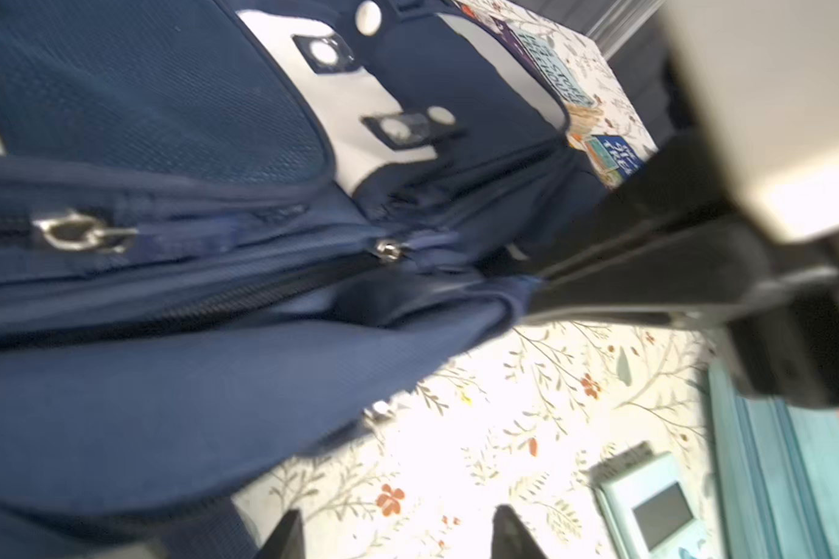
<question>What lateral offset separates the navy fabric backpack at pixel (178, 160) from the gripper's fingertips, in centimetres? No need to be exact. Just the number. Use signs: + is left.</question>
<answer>5</answer>
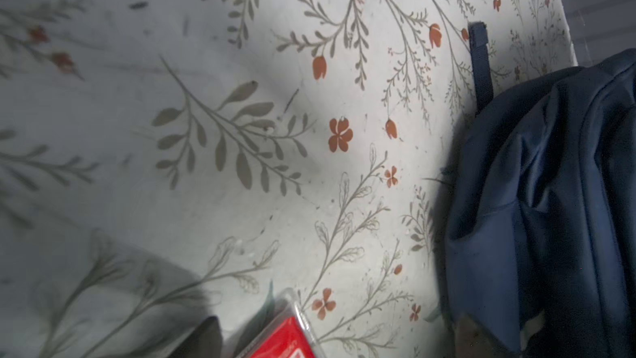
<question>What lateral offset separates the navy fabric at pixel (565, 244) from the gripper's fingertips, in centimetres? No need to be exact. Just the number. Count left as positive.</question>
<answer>-13</answer>
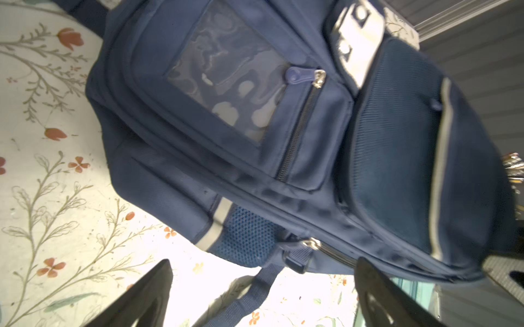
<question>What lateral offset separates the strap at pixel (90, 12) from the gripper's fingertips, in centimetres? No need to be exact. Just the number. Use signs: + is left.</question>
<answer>14</answer>
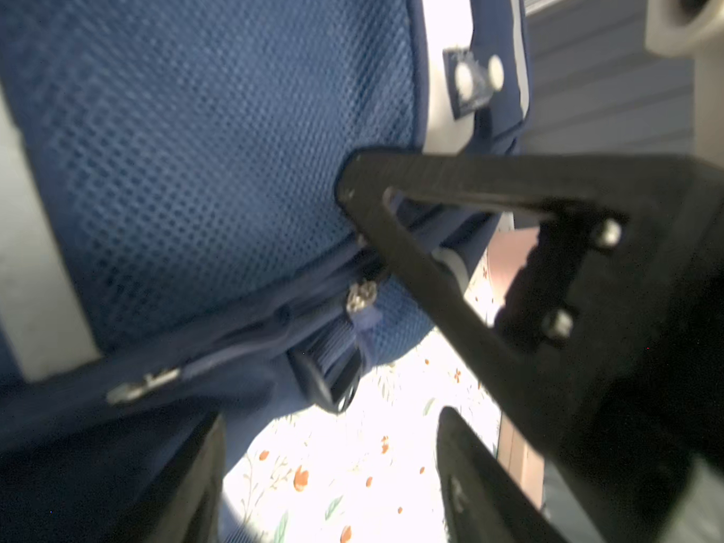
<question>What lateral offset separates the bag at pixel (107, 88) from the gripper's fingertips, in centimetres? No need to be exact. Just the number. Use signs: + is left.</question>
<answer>4</answer>
